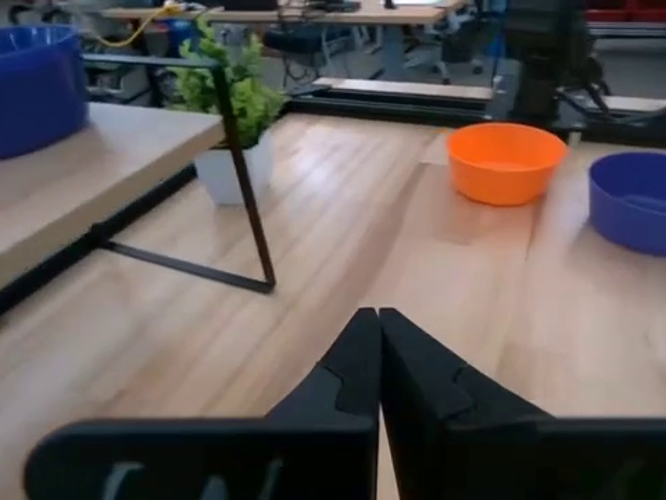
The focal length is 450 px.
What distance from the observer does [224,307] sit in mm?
370

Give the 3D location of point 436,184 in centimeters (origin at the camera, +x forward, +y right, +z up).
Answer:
(50.5, 11.6, 7.4)

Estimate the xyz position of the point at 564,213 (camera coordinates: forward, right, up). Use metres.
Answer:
(0.440, 0.228, 0.036)

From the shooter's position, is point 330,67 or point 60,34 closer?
point 60,34

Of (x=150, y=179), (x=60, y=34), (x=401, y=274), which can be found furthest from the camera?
(x=401, y=274)

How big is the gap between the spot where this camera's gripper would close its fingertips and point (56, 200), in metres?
0.188

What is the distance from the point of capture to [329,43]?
243.3cm

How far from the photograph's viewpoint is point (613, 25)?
11.935ft

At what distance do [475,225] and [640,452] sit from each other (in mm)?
416

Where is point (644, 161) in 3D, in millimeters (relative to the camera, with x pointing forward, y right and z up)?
(425, 300, 85)

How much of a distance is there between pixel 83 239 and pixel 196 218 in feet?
0.360

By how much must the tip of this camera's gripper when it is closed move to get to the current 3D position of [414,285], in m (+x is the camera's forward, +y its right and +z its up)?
(0.262, 0.055, -0.009)

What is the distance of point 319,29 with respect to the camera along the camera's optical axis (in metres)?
2.333

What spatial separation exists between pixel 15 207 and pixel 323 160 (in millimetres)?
401

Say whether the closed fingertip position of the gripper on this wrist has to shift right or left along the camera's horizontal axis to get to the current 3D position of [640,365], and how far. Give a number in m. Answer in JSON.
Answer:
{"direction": "right", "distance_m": 0.192}

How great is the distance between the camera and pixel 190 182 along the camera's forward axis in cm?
55.6

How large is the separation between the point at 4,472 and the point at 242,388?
0.149m

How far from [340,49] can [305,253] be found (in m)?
2.570

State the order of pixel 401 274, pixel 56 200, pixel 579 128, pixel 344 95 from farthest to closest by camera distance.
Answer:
1. pixel 344 95
2. pixel 579 128
3. pixel 401 274
4. pixel 56 200

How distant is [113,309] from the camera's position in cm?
37.9

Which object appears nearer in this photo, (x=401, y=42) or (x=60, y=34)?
(x=60, y=34)

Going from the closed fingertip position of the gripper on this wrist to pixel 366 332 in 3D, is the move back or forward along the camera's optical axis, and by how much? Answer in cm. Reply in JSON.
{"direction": "back", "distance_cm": 2.0}

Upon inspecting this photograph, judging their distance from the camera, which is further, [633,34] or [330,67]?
[633,34]

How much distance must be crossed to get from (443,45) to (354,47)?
73.4 centimetres

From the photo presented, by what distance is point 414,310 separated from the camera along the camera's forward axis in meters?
0.349

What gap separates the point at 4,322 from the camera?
378 mm

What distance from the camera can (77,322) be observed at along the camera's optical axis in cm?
37.1
